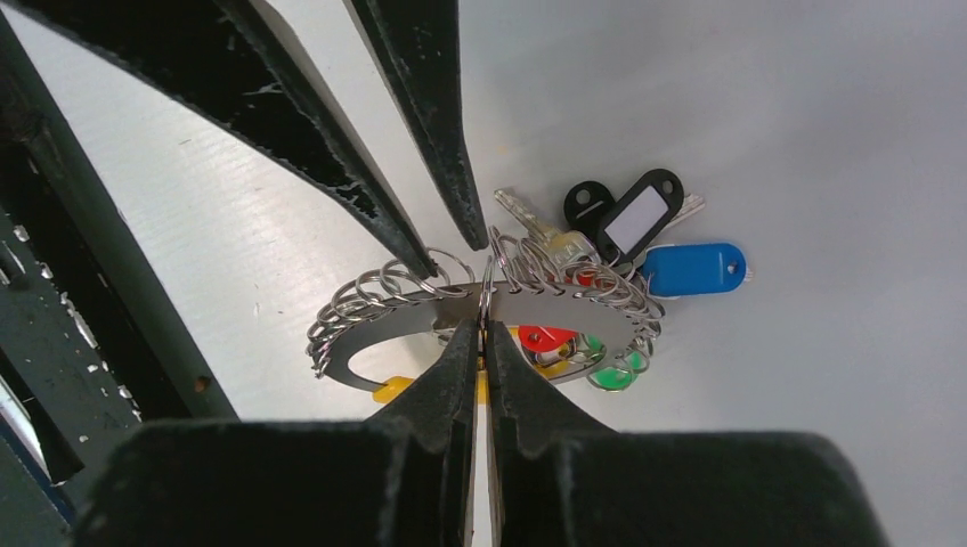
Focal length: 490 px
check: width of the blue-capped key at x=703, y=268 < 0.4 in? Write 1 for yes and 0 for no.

0

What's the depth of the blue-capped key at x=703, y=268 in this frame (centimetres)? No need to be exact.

21

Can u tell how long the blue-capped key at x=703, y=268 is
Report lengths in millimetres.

48

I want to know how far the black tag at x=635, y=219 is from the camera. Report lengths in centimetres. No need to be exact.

21

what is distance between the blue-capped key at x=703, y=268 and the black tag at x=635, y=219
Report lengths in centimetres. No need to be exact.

4

